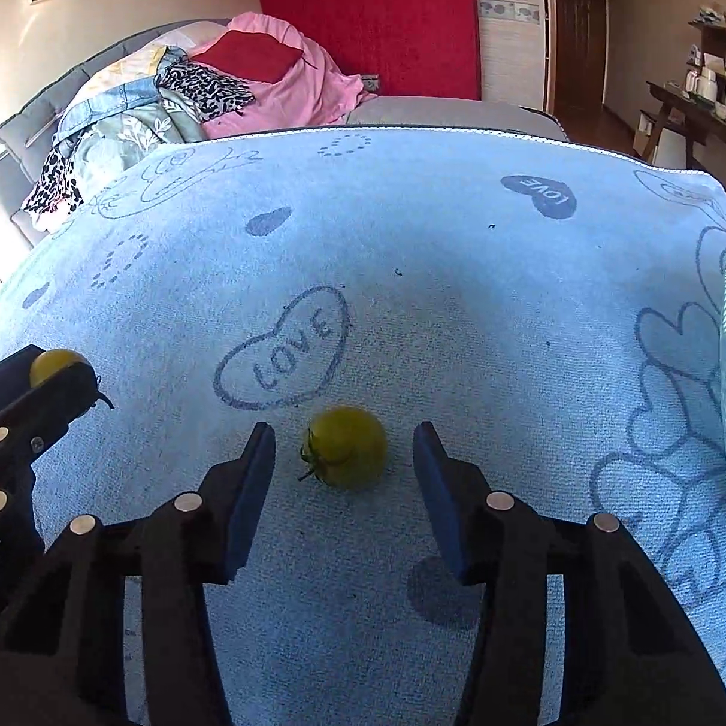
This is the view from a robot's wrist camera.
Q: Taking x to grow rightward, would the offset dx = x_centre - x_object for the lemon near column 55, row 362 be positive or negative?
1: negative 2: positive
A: 2
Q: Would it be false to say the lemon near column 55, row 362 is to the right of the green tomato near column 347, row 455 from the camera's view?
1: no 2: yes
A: 2
